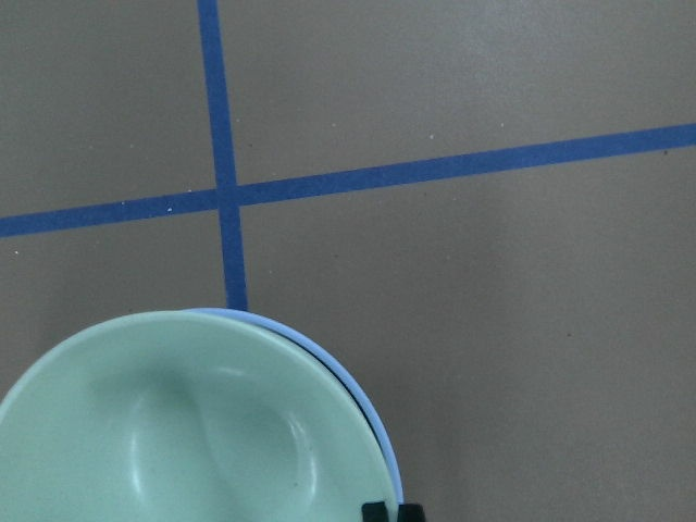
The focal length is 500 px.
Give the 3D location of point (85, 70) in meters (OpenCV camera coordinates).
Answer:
(-0.129, -0.093, 0.245)

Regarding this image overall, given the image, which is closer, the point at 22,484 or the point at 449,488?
the point at 22,484

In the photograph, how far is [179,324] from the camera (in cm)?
17.5

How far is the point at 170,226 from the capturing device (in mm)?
235

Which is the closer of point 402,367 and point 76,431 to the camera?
point 76,431

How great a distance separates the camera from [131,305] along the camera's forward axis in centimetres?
23.4

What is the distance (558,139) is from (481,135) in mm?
34

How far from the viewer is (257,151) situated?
0.234 m

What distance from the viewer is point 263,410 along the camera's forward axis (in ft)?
0.638

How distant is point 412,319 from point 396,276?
20 millimetres

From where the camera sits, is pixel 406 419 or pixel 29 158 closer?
pixel 406 419

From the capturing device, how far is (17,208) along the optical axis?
0.795 feet

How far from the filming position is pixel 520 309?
21.9 centimetres

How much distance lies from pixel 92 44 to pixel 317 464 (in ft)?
0.734

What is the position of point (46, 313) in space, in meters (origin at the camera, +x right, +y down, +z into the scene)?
(-0.143, 0.026, 0.237)

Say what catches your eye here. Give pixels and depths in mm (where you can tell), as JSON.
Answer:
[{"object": "blue bowl", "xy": [367, 404]}, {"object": "green bowl", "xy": [185, 435], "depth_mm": 197}]

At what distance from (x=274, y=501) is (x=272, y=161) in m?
0.145

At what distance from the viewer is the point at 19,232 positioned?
0.241 metres
